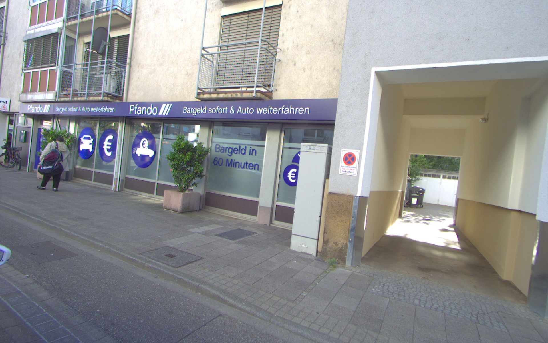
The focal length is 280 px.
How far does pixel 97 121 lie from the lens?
1165 centimetres

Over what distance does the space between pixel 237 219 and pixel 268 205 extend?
0.92 m

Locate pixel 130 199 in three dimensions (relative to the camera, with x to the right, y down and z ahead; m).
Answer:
(-4.41, 0.58, 8.55)

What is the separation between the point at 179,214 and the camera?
279 inches

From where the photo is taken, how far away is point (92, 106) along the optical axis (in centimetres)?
974

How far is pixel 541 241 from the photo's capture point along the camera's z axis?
365cm

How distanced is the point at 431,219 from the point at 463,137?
433 cm

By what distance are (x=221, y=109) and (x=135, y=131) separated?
4.51m

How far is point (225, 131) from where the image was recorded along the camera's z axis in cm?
901

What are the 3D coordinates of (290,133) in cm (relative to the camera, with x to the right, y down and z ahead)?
(38, -114, 721)

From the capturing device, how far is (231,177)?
772cm

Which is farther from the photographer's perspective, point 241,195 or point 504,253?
point 241,195

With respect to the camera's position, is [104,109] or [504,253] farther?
[104,109]

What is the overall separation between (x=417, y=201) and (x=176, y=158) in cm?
1748

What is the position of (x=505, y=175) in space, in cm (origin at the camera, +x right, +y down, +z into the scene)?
(443, -7, 542)

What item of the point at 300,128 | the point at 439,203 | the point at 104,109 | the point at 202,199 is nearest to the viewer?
the point at 300,128

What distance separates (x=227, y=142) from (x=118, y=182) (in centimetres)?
431

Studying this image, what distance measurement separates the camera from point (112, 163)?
1001 centimetres

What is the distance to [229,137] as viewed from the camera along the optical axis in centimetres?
868

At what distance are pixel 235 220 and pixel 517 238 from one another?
18.6ft

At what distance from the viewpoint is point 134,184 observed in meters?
9.46

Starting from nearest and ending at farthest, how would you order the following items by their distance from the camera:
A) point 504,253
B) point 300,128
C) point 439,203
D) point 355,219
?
point 355,219, point 504,253, point 300,128, point 439,203
